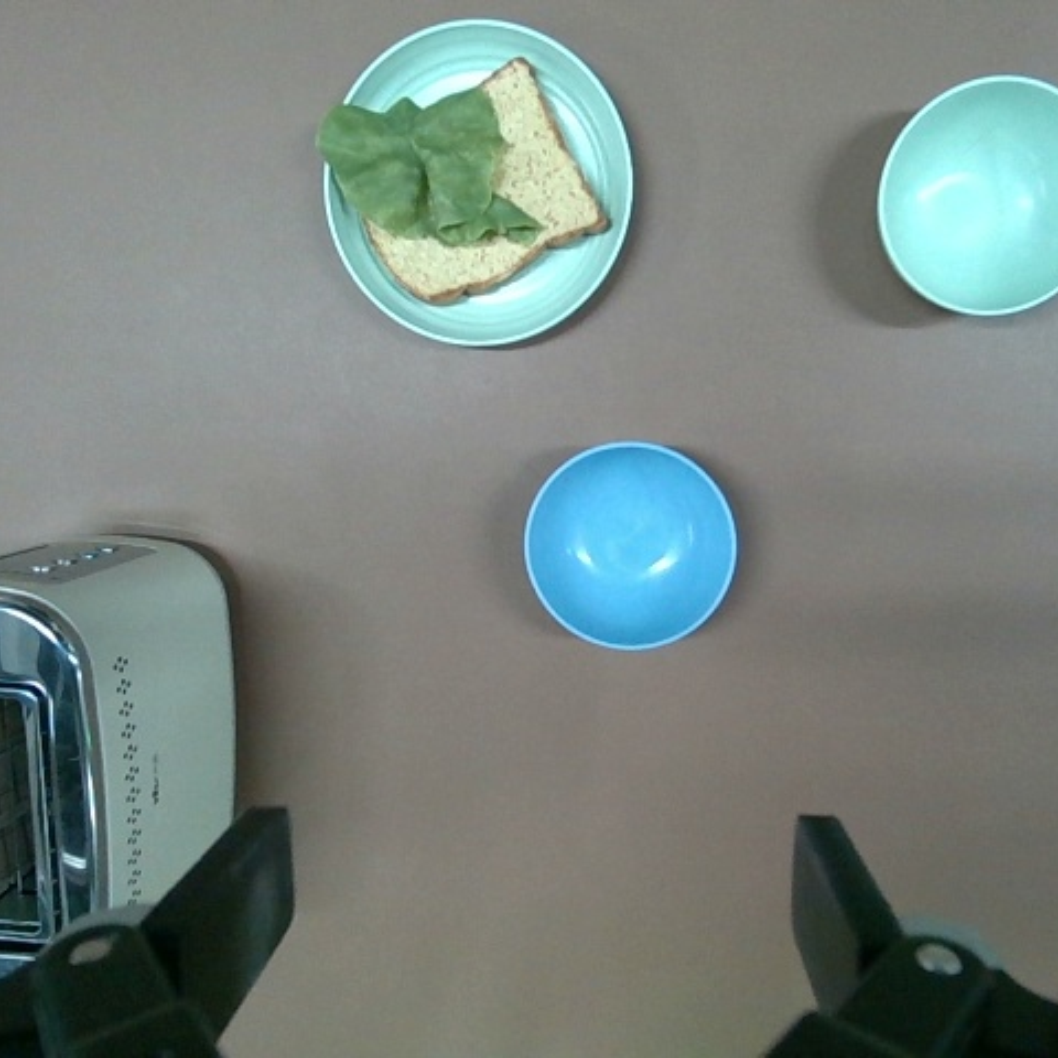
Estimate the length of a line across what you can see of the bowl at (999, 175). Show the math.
Actual size ≈ 13.5 cm
Edge pixels: (995, 76), (995, 314)
Size in pixels = 314 − 76 = 238 px
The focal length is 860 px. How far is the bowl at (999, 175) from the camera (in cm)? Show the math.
Depth = focal length × actual size ÷ size in pixels = 860 × 13.5 ÷ 238 = 48.8 cm
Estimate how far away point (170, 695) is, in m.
0.533
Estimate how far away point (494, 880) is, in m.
0.649
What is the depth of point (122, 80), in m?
0.568
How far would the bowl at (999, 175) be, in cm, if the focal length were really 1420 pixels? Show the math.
Depth = focal length × actual size ÷ size in pixels = 1420 × 13.5 ÷ 238 = 80.5 cm
